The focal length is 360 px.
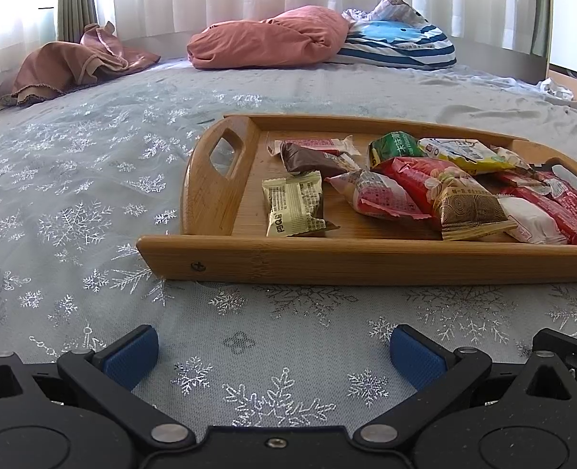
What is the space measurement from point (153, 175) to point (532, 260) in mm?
289

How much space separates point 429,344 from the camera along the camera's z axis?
0.375 ft

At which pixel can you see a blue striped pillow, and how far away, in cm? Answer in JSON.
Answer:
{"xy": [398, 43], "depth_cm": 112.7}

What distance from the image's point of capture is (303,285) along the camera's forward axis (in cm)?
18.3

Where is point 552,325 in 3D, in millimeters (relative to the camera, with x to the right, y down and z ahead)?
(147, 49, 153)

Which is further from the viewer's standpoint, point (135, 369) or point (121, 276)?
point (121, 276)

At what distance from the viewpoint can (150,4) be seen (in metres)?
1.368

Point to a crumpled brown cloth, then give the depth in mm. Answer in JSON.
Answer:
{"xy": [73, 67], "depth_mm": 953}

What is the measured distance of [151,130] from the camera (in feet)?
1.264

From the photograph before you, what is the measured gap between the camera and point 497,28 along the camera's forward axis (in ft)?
4.357

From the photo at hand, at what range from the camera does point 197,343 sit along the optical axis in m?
0.148

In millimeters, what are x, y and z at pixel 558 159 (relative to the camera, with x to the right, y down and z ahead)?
(296, -84, 301)

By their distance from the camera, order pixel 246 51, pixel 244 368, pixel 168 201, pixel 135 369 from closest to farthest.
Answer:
pixel 135 369 < pixel 244 368 < pixel 168 201 < pixel 246 51

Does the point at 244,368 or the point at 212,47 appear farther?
the point at 212,47

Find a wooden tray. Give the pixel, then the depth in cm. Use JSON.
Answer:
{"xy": [374, 268], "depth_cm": 17.5}

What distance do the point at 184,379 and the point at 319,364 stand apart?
0.056 m

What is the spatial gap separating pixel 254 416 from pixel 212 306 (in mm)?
64

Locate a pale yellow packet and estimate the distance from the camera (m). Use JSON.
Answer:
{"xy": [293, 203], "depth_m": 0.216}

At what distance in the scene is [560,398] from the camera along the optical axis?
0.208 feet

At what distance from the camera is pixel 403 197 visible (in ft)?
0.684

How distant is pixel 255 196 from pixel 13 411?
21.7 cm

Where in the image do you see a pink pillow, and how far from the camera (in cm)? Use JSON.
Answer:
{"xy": [274, 38], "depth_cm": 96.3}
